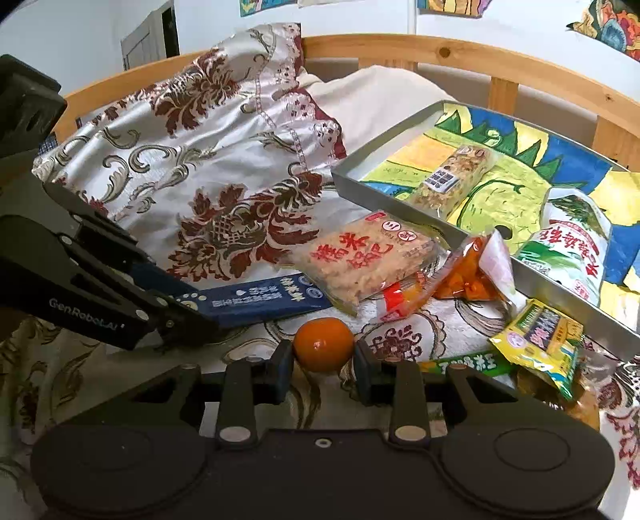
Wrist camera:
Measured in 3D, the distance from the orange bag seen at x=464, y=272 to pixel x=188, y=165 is 30 cm.
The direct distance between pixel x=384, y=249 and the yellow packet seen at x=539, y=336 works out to 13 cm.
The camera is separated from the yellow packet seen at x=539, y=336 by 14 cm.
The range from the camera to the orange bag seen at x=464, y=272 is 19 cm.
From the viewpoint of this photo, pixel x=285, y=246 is 27 cm away.
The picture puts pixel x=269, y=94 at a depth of 42 cm.
